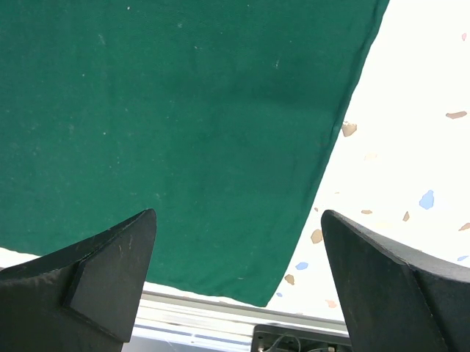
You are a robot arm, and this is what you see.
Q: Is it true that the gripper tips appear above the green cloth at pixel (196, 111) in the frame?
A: No.
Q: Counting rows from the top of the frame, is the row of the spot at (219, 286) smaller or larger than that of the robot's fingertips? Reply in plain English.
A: The row number is larger for the spot at (219, 286).
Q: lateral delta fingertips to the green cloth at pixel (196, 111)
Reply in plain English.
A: Approximately 0.034 m to the left.
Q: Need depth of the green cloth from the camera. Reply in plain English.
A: I'd say 0.228 m.
